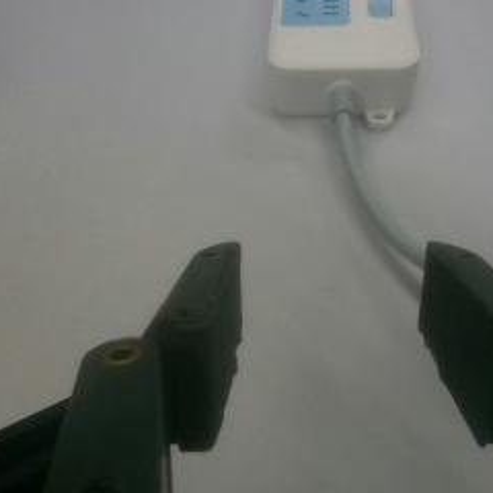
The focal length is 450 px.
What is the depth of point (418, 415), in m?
0.15
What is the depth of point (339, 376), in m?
0.15
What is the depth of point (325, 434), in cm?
14.5
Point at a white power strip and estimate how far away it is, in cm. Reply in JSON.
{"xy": [344, 42], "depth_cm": 21.1}
